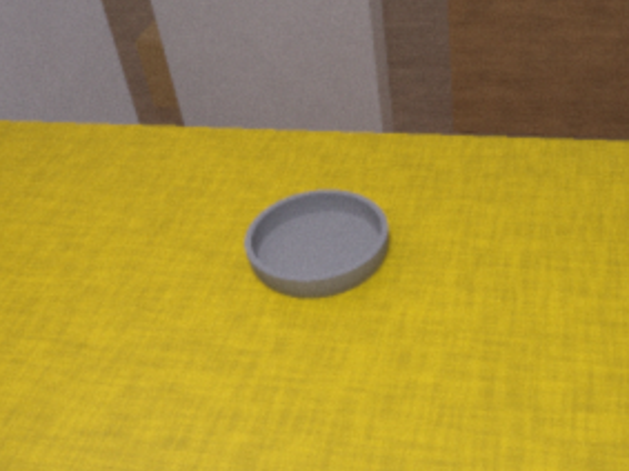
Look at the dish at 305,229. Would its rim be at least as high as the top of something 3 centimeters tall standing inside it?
no
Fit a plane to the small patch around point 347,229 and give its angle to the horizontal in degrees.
0 deg
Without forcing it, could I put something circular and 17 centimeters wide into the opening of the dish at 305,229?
no
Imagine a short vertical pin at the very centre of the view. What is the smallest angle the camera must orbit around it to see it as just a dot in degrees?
52 deg
